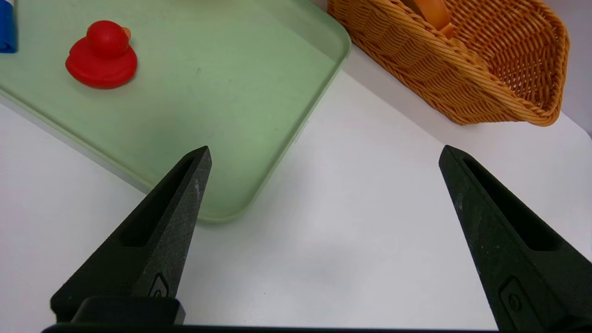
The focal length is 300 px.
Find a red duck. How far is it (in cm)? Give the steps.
Location: (101, 55)
Endpoints: (91, 86), (118, 25)
Size in pixels = √((118 - 91)² + (86 - 25)²) = 67 px
Physical size ≈ 5.0 cm
Depth = focal length × physical size / size in pixels = 300 × 5.0 / 67 = 22.4 cm
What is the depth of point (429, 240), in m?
0.30
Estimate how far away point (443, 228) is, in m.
0.31
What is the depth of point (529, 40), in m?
0.38
